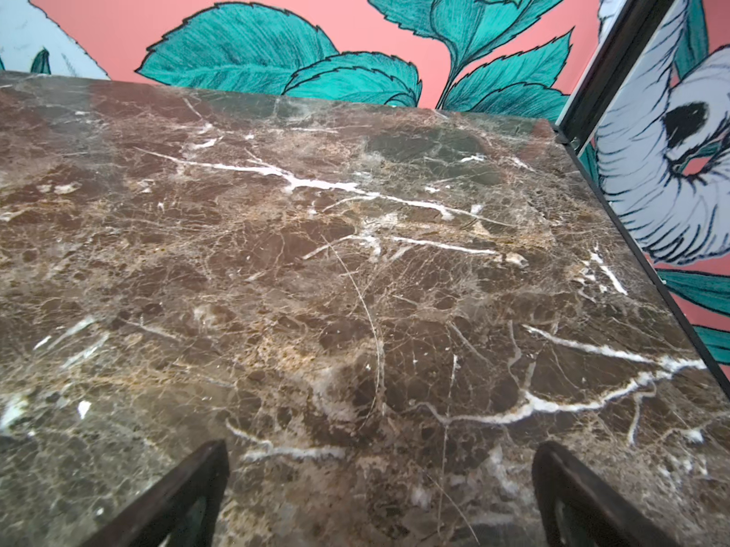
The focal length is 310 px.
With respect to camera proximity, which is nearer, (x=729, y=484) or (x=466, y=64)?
(x=729, y=484)

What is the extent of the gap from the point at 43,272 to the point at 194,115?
7.58 inches

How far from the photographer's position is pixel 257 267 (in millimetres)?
213

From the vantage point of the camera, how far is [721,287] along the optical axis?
0.784 feet

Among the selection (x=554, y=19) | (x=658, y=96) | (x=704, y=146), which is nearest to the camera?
(x=704, y=146)

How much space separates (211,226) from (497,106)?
37.4cm

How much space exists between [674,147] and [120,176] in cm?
49.7

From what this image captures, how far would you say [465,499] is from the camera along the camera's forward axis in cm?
13.9

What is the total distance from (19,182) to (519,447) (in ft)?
1.26

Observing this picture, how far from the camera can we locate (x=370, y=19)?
1.123 ft

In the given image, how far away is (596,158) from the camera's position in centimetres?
38.4

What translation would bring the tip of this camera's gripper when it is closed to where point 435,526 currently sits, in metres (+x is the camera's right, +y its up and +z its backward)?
(0.028, -0.053, -0.040)

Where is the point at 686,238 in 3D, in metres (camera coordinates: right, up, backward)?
(0.296, 0.030, -0.269)

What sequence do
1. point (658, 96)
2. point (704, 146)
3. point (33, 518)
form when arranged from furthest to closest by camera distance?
point (658, 96) > point (704, 146) > point (33, 518)

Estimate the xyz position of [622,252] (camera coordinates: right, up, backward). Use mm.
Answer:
(211, 16, -242)

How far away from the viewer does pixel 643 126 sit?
0.32m

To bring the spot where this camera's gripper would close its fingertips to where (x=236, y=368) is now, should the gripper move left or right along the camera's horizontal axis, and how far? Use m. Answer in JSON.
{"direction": "left", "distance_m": 0.073}

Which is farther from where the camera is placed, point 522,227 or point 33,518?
point 522,227

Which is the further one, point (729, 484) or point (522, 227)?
point (522, 227)

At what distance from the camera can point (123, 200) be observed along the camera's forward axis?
9.58 inches

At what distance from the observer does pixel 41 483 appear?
5.39 inches

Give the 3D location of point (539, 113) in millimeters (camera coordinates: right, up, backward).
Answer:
(233, 199, -405)

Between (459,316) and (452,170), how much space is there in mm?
153

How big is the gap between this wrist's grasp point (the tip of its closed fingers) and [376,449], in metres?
0.06

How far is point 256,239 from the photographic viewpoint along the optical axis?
228 mm

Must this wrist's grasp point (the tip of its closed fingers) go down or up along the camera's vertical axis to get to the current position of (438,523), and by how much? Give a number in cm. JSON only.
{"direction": "down", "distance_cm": 5.2}

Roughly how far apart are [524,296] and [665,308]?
105 mm
